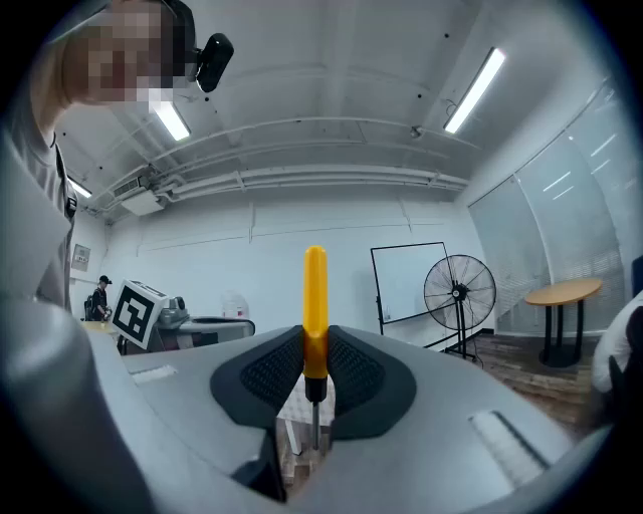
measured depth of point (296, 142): 1.8 m.
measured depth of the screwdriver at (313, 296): 0.1 m.
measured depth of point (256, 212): 2.1 m.
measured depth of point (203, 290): 1.8 m.
